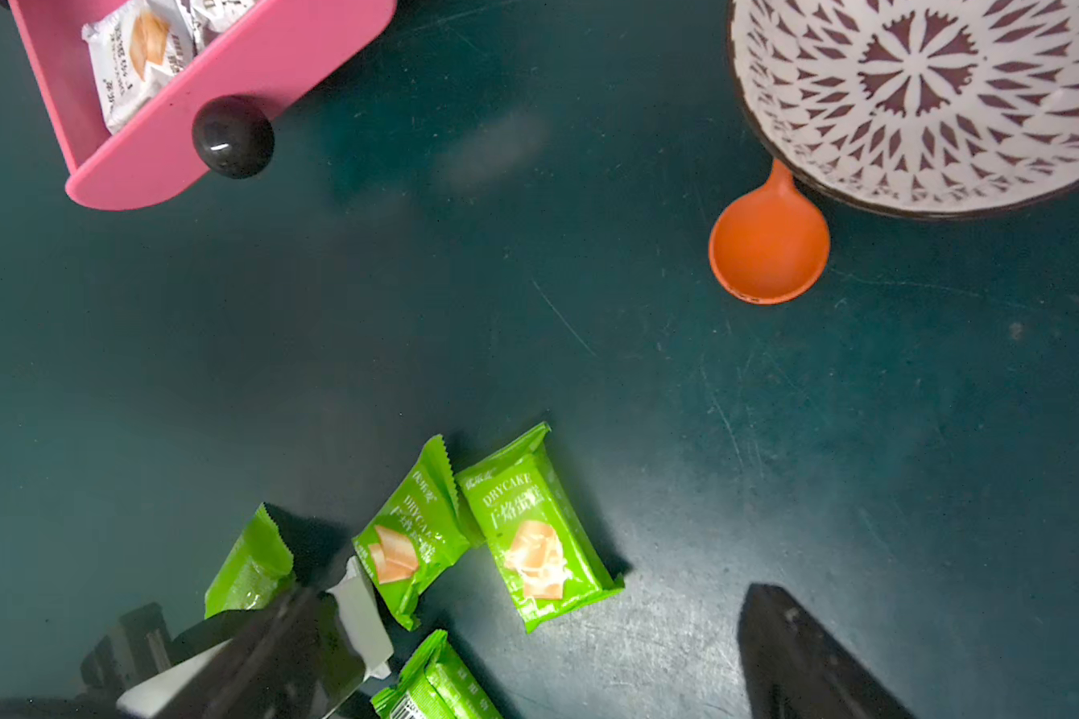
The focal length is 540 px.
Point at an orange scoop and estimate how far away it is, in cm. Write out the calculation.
Location: (769, 247)
Edge pixels: (726, 290), (812, 204)
Size in pixels = √((812 − 726)² + (290 − 204)²) = 122 px
True size ≈ 4.5 cm
Distance = focal length × true size / size in pixels = 540 × 4.5 / 122 = 19.9 cm
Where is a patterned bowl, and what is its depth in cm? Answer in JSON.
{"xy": [983, 14], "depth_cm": 17.9}
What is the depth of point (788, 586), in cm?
21.3
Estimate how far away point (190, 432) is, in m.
0.353
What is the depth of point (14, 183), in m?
0.453
